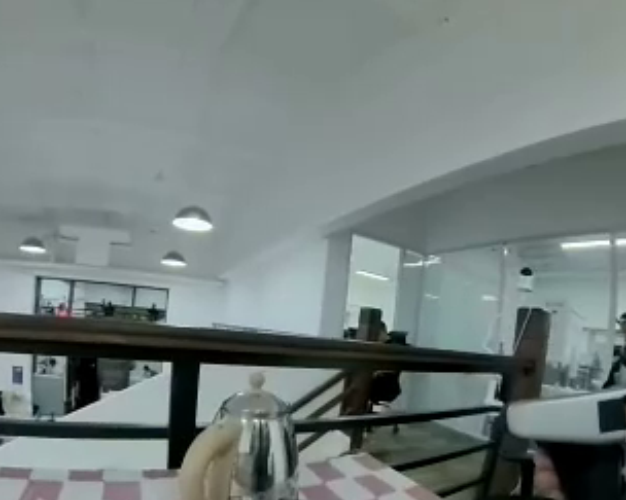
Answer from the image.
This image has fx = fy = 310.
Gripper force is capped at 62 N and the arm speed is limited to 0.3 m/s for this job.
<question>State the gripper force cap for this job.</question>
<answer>The gripper force is capped at 62 N.</answer>
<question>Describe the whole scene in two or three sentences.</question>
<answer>A shiny metal pot with a pale handle stands on a checkered surface beside a dark railing. Beyond the railing is a bright, white-walled indoor space with hanging lamps and glass partitions. Part of a white and black object shows at the right edge.</answer>
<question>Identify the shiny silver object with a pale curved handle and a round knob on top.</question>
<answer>It is a metal pot, like a coffee pot or teapot.</answer>
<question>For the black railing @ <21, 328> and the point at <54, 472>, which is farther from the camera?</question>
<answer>the black railing @ <21, 328></answer>
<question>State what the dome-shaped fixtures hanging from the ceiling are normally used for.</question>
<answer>They are used to light the room.</answer>
